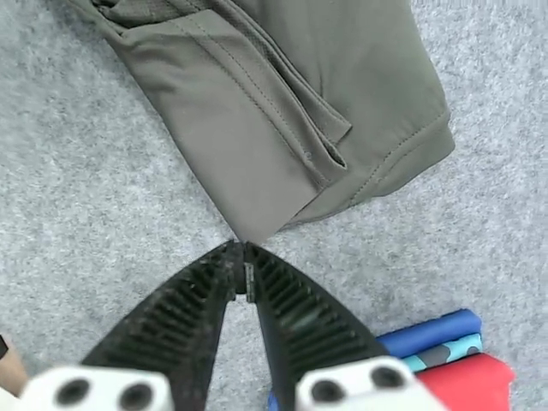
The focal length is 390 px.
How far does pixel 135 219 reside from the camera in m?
0.225

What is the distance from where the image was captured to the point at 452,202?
0.248 meters

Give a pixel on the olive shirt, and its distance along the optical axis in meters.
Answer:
(282, 112), 0.213 meters

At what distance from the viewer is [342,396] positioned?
7.4cm

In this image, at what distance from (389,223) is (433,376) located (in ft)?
0.350

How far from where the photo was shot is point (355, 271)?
257 mm

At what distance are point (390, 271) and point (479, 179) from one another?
0.265 ft

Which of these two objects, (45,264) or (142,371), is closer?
(142,371)

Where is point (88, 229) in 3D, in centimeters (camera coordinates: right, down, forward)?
(-10.3, 1.6, 22.3)

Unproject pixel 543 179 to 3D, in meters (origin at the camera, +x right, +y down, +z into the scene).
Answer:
(0.176, -0.014, 0.251)

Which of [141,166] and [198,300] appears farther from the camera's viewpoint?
[141,166]

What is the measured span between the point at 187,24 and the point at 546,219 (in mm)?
257

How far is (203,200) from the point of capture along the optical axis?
0.741 ft

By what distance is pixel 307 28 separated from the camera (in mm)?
198

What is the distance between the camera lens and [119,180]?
0.216 meters

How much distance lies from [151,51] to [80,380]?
14.6 centimetres

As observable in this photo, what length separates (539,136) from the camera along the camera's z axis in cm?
23.9

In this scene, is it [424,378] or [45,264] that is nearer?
[45,264]
